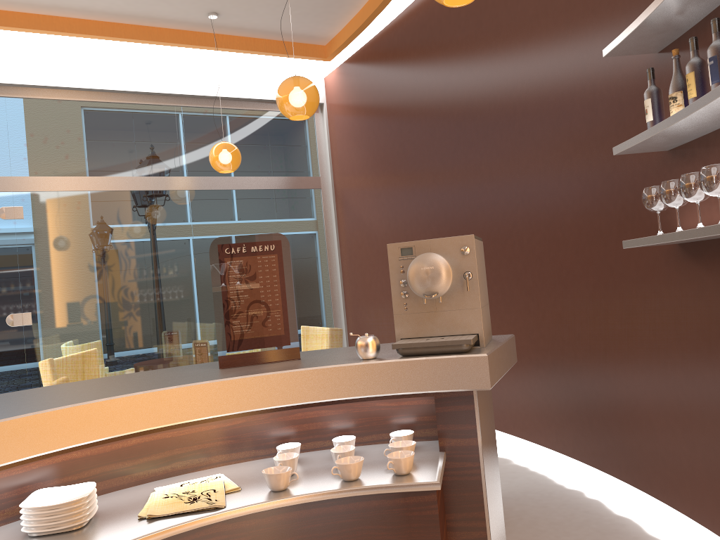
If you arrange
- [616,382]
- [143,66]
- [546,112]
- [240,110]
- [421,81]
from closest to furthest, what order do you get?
[616,382]
[546,112]
[421,81]
[143,66]
[240,110]

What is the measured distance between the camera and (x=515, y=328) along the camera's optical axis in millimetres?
4510

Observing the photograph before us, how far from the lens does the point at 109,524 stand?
4.74ft

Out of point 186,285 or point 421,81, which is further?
point 186,285

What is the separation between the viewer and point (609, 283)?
11.2ft

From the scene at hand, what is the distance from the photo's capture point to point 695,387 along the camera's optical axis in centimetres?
276

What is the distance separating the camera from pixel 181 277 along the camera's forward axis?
6514 millimetres

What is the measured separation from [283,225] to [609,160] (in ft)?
14.3

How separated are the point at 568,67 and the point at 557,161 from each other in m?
0.55

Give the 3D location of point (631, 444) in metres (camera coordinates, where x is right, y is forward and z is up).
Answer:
(1.46, 3.35, -0.94)

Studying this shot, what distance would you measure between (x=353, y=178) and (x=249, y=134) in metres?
1.27

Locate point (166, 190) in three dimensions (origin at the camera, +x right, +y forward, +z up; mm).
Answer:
(-2013, 6504, 832)

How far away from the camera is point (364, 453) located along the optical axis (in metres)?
1.85

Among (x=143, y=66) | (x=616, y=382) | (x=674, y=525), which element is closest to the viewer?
(x=674, y=525)

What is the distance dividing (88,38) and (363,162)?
114 inches

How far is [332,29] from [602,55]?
3.81m

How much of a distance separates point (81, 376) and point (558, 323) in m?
3.62

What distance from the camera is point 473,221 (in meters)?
4.94

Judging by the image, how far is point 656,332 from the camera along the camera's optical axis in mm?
3041

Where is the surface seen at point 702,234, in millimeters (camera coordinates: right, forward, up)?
(1170, 2133, 121)

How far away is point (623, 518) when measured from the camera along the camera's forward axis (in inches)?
126

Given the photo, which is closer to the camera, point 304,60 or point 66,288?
point 66,288

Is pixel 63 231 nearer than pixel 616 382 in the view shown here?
No
